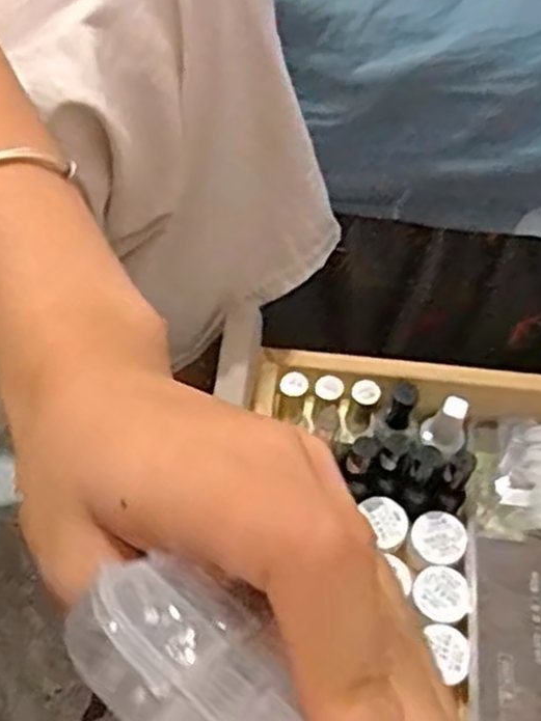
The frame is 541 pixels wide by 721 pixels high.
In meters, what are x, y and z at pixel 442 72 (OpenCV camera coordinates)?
(0.091, -0.153, 0.450)

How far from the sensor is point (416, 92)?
0.46m

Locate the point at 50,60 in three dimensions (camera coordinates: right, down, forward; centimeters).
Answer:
(-9.3, -12.6, 34.5)

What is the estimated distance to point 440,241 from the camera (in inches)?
21.46

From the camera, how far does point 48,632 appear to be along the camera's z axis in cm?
64.5

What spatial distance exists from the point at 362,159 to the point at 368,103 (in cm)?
4.0

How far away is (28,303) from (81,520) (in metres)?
0.08

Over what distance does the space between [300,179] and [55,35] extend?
0.18 m

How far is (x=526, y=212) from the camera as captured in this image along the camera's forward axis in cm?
51.5

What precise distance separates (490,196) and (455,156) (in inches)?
1.53

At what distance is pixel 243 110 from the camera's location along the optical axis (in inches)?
16.47

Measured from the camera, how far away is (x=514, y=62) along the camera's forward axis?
44.4cm

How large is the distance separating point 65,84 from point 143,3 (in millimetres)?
49

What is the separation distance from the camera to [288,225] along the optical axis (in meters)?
0.49

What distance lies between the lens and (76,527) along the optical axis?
168mm

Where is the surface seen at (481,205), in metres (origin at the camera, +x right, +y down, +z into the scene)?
(0.127, -0.094, 0.515)

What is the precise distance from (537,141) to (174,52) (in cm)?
21.6

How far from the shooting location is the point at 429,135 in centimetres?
47.9
